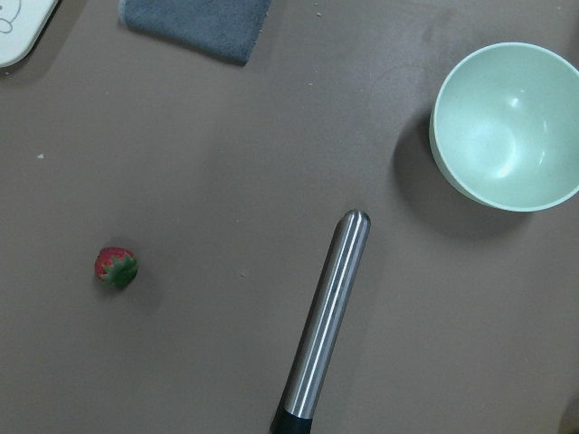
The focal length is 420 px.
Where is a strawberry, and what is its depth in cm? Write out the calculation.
Location: (115, 264)
Opposite edges: (107, 283), (125, 249)
Apparent size = √((125 − 107)² + (283 − 249)²) = 38 px
Real size ≈ 3.0 cm
Distance from the camera = focal length × real size ÷ apparent size = 420 × 3.0 ÷ 38 = 33.2 cm
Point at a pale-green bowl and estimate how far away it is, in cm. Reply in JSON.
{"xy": [505, 117], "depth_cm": 36.6}
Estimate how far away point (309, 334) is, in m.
0.34
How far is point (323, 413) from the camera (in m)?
0.35
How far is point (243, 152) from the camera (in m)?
0.37
